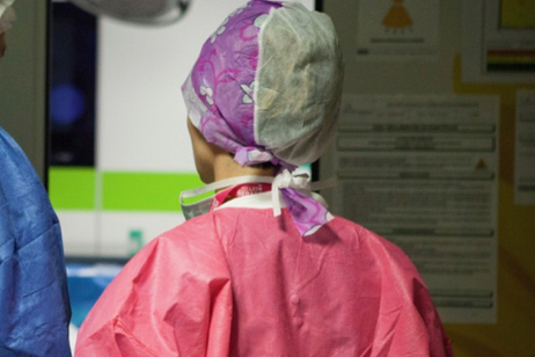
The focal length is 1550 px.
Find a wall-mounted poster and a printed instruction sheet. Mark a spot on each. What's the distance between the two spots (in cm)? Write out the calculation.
Wall-mounted poster: pixel (398, 4), depth ≈ 227.4 cm
Printed instruction sheet: pixel (427, 190), depth ≈ 229.6 cm
Difference in the image plane ≈ 27.7 cm
Depth difference = 229.6 - 227.4 = 2.2 cm
Straight-line distance = √(difference in the image plane² + depth difference²) = √(27.7² + 2.2²) = 27.8 cm
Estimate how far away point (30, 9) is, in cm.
226.7
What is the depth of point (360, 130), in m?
2.290
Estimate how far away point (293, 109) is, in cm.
143.6
